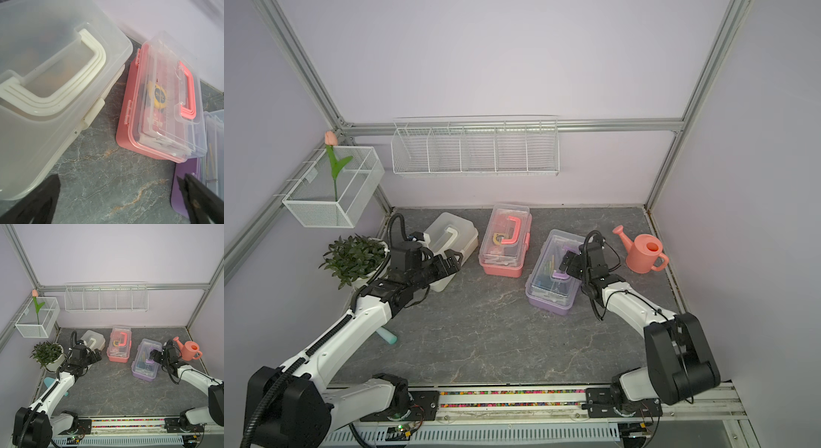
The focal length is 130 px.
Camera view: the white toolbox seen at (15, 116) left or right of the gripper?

Pretty sure it's left.

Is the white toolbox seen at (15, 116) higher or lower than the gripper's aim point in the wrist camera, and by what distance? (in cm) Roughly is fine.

Target offset 3 centimetres up.

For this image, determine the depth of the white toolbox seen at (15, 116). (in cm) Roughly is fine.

12 centimetres from the camera.

